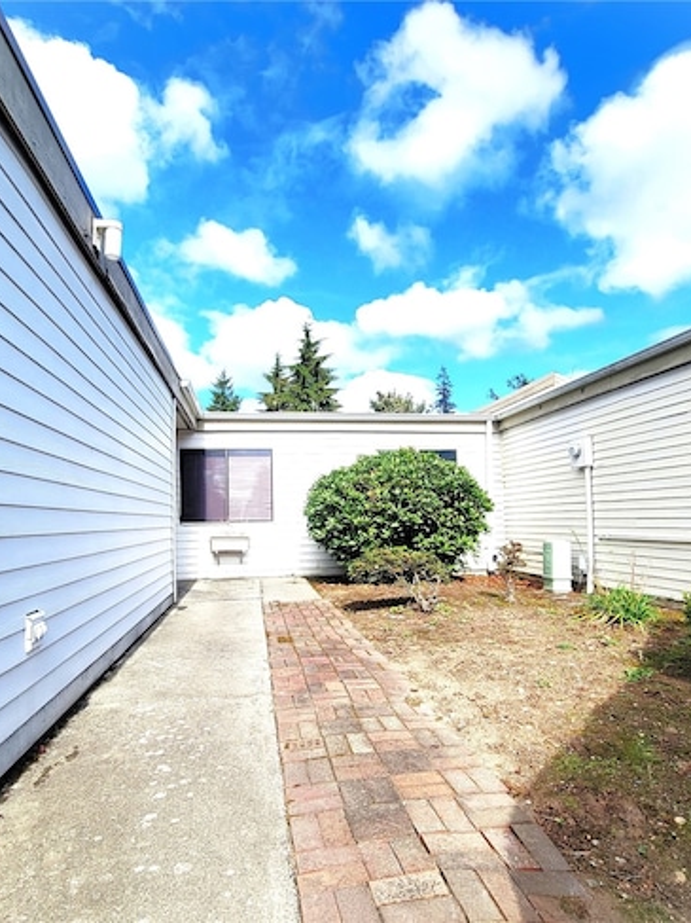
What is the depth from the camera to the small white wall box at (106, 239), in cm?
371.1
